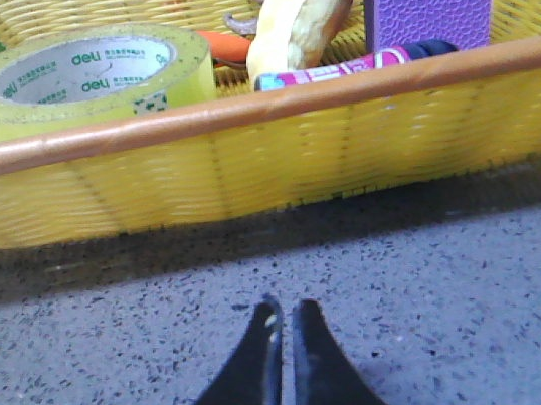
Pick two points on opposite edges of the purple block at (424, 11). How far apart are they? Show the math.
Actual span ≈ 6.4 cm
Endpoints: (373, 11), (491, 11)
Span in the image = 491 - 373 = 118 px
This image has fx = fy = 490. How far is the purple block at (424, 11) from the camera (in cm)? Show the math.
Depth = focal length × actual span / span in the image = 490 × 6.4 / 118 = 26.6 cm
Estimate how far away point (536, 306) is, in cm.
16.4
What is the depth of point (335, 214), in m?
0.210
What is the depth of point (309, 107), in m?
0.145
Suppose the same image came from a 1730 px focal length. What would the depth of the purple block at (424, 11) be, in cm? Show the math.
Depth = focal length × actual span / span in the image = 1730 × 6.4 / 118 = 93.8 cm
